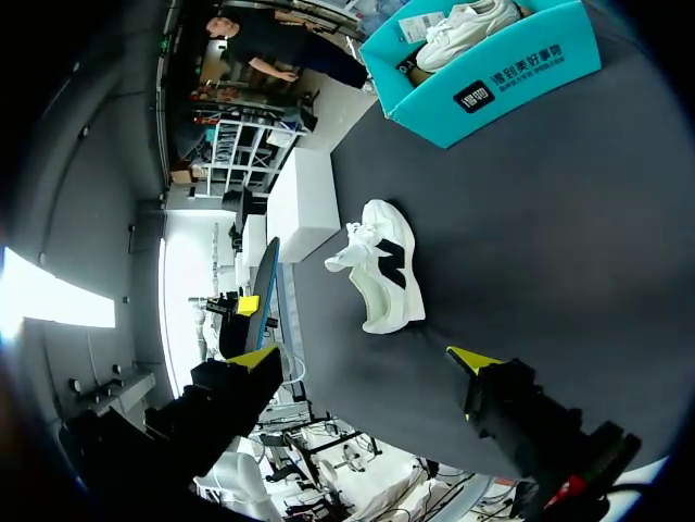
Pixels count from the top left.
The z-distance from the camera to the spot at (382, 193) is 21.2 in.
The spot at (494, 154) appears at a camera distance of 12.0 in.
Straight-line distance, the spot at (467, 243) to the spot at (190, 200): 214.2 in.
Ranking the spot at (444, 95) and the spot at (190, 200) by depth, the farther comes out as the spot at (190, 200).
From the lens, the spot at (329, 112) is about 96.5 in away.
